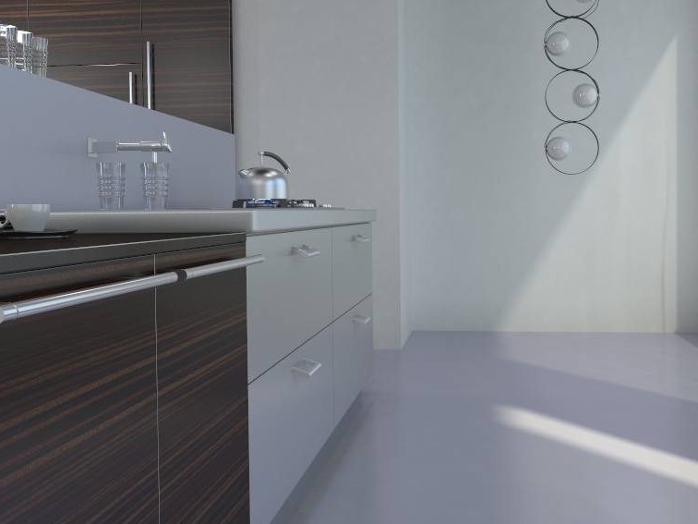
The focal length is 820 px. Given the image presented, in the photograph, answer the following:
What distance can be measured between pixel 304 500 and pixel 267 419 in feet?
1.87

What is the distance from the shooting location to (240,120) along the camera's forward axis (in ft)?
17.8

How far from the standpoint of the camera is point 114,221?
78.6 inches

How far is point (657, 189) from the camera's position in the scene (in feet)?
19.1

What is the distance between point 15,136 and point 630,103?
4.70 m

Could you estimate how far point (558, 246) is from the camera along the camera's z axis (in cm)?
598

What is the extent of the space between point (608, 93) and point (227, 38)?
2740 millimetres

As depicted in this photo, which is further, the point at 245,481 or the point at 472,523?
the point at 472,523

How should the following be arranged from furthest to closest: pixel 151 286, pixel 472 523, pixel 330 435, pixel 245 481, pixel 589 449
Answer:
pixel 330 435
pixel 589 449
pixel 472 523
pixel 245 481
pixel 151 286

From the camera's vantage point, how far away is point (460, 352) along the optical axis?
520 centimetres

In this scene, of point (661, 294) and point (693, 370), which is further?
point (661, 294)

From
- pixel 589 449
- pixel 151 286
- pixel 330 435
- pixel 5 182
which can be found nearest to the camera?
pixel 151 286

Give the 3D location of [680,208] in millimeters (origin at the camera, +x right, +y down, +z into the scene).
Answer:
(2397, -386, 5819)

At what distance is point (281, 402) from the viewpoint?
7.49 ft

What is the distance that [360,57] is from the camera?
527cm

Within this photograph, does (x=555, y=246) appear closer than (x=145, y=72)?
No

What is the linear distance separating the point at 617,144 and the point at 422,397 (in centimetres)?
290

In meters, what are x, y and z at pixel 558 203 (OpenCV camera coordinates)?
(1.54, -0.43, 5.96)

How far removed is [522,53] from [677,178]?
145cm

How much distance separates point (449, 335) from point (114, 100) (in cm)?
362

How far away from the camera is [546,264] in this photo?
600 centimetres

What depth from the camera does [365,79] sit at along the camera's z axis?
527cm

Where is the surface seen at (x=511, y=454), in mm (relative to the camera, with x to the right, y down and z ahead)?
(599, 709, 3029)
